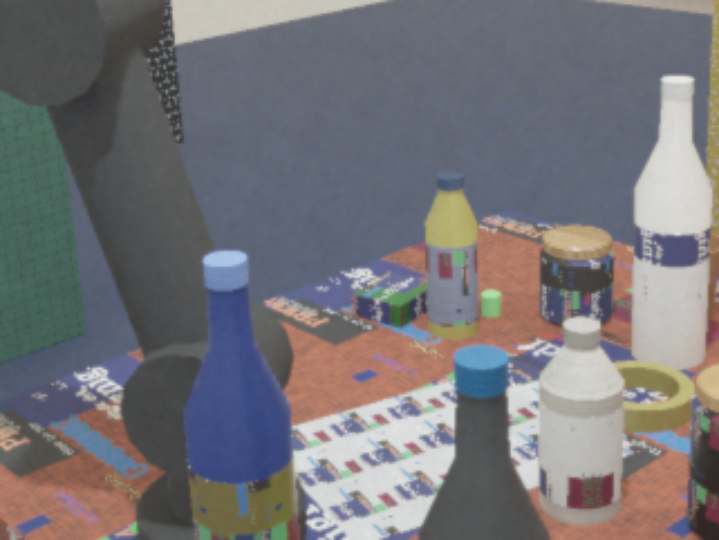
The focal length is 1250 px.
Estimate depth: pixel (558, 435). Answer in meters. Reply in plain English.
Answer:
Roughly 1.06 m.
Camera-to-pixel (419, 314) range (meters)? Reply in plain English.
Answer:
Maybe 1.48 m.
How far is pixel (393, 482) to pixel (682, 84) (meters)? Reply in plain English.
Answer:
They're about 0.48 m apart.
